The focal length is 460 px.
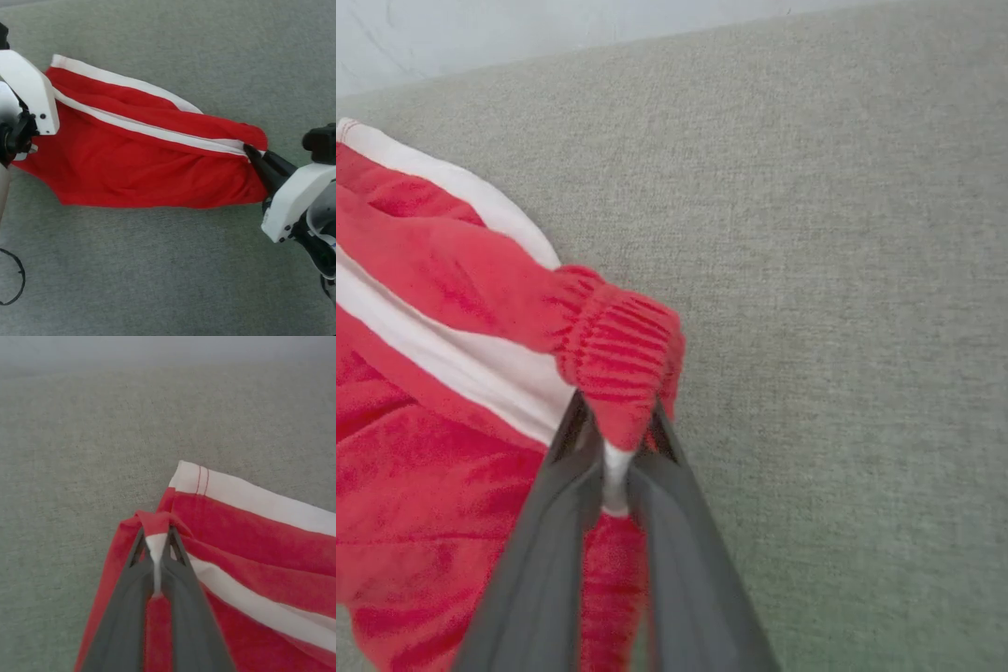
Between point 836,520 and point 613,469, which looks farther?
point 836,520

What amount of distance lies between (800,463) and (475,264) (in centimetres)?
11.0

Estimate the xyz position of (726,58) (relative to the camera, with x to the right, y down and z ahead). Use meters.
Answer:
(0.027, -0.141, 0.236)

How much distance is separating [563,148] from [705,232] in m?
0.091

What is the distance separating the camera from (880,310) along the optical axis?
14.6 centimetres

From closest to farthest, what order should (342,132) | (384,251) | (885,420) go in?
1. (885,420)
2. (384,251)
3. (342,132)

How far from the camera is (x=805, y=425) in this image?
0.132 m

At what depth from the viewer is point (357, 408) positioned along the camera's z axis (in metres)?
0.138

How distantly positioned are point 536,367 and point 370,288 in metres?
0.075

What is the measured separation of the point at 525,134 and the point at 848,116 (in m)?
0.148

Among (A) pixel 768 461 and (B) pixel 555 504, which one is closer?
(B) pixel 555 504

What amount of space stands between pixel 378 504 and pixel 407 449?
0.017 metres

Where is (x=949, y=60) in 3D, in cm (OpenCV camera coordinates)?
(11.7, -11.7, 20.4)

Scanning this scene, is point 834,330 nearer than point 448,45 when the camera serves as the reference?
Yes

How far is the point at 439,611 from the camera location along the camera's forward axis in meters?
0.112

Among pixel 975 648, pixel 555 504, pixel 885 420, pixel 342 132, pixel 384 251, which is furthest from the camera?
pixel 342 132

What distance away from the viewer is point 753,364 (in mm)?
143

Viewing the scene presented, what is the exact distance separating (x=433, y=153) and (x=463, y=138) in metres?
0.018

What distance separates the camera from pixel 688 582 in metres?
0.061

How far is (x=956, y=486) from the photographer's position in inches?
4.74

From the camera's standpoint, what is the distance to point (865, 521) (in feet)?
0.391

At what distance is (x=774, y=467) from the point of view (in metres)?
0.128

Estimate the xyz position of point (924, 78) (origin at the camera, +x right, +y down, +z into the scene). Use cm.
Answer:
(10.4, -10.7, 19.9)
